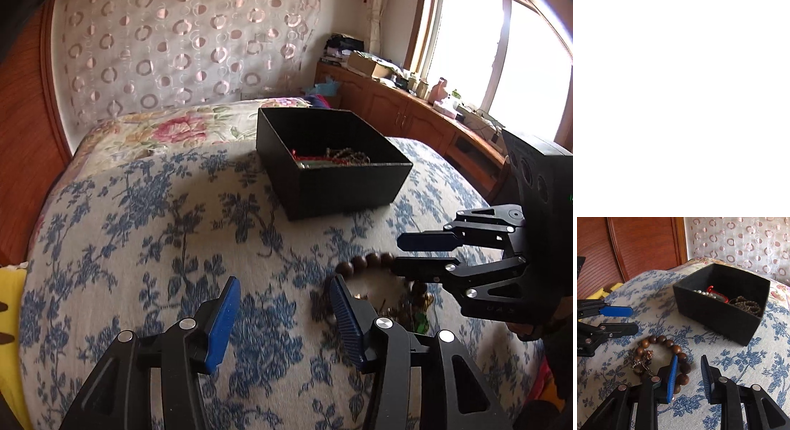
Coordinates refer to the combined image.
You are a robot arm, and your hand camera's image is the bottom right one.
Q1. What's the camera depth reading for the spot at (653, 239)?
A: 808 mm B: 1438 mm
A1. A: 808 mm

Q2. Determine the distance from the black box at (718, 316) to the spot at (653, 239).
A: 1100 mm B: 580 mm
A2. A: 1100 mm

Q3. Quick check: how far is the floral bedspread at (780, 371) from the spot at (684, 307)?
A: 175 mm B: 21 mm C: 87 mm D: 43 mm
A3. A: 175 mm

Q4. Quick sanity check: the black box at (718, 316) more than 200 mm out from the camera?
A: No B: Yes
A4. A: No

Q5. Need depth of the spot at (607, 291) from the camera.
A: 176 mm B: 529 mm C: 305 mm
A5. B: 529 mm

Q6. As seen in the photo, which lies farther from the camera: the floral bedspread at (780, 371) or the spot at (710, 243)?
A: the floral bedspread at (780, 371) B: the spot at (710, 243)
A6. B: the spot at (710, 243)

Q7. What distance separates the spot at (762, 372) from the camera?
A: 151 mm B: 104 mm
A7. B: 104 mm

